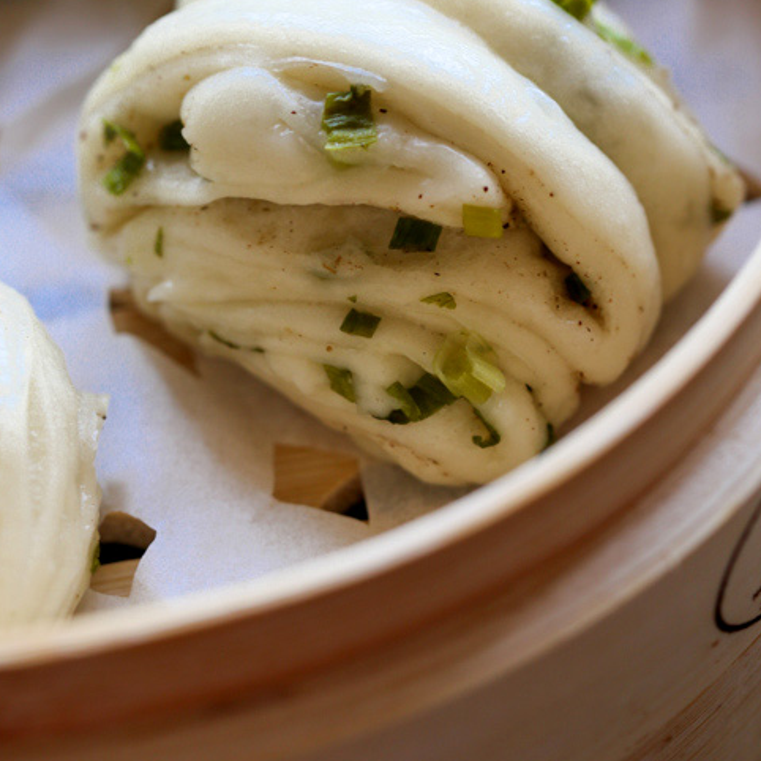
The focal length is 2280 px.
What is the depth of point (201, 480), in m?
0.267
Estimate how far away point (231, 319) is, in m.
0.264
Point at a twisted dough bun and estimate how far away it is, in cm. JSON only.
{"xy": [401, 177], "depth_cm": 24.9}
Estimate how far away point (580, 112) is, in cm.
26.0
